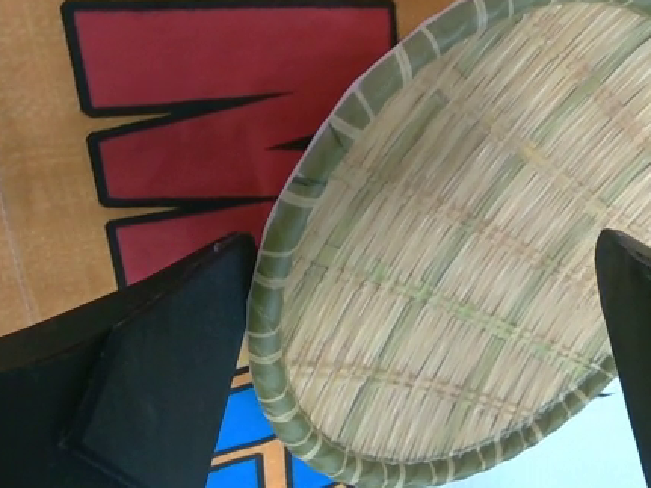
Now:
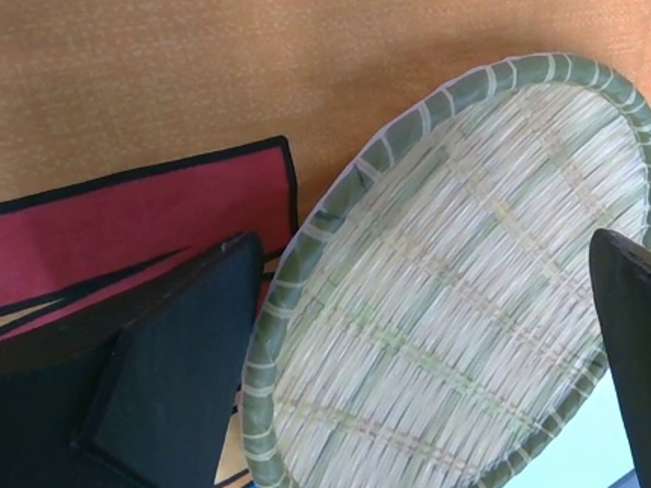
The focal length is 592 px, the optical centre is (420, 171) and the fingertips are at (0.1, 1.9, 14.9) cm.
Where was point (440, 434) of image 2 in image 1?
[485, 380]
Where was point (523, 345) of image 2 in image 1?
[571, 286]
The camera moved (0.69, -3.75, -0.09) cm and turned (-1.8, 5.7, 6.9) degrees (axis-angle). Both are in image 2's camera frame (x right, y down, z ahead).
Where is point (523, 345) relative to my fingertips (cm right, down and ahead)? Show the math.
Match in image 1: (571, 286)
Lens distortion: small
Without the rotation = (571, 286) rotated by (1.8, -5.7, -6.9) degrees = (520, 250)
Parallax in y = 250 − 345 = -95 px
Pixels from centre = 250 − 171 = 79 px
Depth = (focal length × move down − pixels from centre × move ahead) ÷ parallax = (592 × (-3.75) − 79 × (-0.09)) ÷ (-95) = (-2220 − (-7.11)) ÷ (-95) = -2212.89 ÷ (-95) = 23.3 cm
Right of the camera = (x − centre x) × depth ÷ focal length = (523 − 420) × 23.3 ÷ 592 = 4.1 cm
Down from the camera = (y − centre y) × depth ÷ focal length = (345 − 171) × 23.3 ÷ 592 = 6.8 cm
From the fingertips = (right, down, depth) − fingertips = (4.1, 6.8, 23.3) − (0.1, 1.9, 14.9) = (4.0, 4.9, 8.4) cm
Between the fingers? no
